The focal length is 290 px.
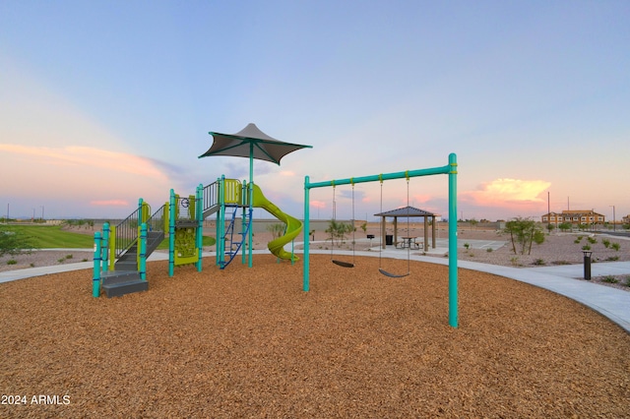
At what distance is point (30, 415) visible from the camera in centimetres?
295

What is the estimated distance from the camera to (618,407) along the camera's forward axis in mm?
3092

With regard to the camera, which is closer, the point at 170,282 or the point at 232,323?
the point at 232,323

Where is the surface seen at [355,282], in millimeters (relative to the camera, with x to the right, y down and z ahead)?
(1248, 2241, 8797)

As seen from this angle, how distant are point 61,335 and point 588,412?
748 centimetres

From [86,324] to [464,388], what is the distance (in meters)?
6.53

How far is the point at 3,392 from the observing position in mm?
3328

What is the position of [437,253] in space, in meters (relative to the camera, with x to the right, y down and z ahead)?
(7.12, 2.55, 16.73)

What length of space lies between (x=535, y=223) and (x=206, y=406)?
65.1 ft

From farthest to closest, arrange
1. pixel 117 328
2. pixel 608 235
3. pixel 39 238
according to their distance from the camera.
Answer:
1. pixel 608 235
2. pixel 39 238
3. pixel 117 328

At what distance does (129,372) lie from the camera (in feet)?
12.4

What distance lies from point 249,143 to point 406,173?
25.1 ft

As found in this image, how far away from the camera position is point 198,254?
1066 cm

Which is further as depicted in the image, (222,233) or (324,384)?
(222,233)

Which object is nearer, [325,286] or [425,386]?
[425,386]

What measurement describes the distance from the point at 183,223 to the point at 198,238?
0.79 m

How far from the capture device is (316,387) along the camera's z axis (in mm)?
3389

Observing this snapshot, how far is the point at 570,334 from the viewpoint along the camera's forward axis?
196 inches

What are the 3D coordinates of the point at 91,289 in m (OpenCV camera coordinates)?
(-6.22, 2.23, 7.99)

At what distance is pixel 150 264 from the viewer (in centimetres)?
1223

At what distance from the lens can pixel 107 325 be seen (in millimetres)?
5504

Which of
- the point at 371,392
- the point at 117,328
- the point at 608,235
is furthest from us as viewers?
the point at 608,235

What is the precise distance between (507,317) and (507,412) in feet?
11.4
